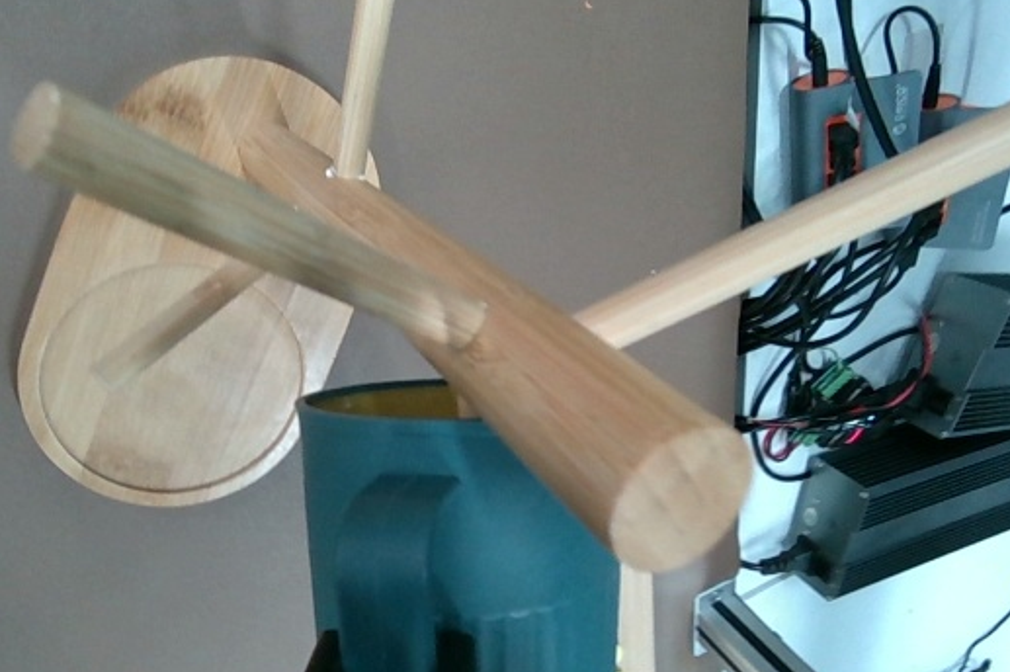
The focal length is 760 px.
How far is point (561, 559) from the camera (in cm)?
16.3
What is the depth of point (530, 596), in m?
0.160
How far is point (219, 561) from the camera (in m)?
0.428
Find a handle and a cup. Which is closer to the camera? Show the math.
Handle: pixel (389, 579), depth ~ 13.7 cm
Cup: pixel (544, 608), depth ~ 16.2 cm
Comparison: 13.7 < 16.2
Closer to the camera: handle
